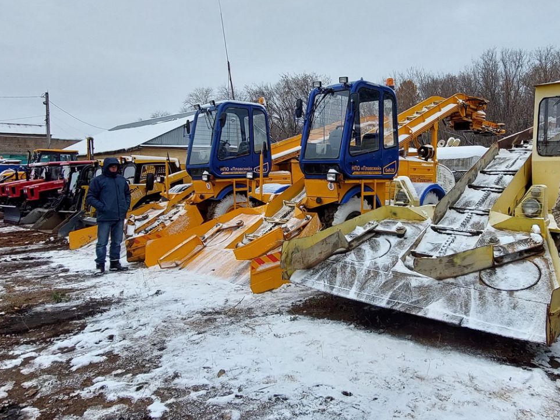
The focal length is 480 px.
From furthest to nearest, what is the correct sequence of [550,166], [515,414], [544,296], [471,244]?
[550,166] → [471,244] → [544,296] → [515,414]

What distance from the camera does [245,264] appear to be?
22.1 feet

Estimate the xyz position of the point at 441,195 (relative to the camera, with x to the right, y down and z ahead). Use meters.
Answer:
(2.88, -0.26, 8.18)

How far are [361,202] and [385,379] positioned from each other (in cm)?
373

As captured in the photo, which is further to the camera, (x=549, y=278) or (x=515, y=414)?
(x=549, y=278)

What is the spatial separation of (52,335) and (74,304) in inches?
42.9

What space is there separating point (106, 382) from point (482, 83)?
36427mm

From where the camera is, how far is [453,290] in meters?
3.89

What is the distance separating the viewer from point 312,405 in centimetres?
325

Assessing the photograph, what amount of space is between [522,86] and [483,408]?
35.3 metres

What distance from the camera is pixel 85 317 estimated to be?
5534 millimetres

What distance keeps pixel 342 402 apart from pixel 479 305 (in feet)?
4.34

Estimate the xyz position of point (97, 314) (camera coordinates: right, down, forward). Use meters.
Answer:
(-1.93, 1.12, 5.60)

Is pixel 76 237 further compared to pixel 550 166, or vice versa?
pixel 76 237

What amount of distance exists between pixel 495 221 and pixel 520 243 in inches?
24.3

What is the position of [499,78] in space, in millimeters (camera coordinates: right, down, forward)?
(16728, -10014, 34394)

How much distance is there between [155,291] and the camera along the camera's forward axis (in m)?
6.37

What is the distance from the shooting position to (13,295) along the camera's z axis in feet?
21.8

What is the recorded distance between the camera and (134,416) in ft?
10.9

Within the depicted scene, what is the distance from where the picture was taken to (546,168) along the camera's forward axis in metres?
5.66

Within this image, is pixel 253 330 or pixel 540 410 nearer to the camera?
pixel 540 410

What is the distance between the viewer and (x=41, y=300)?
6.33 meters

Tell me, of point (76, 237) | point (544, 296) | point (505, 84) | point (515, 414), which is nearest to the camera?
point (515, 414)
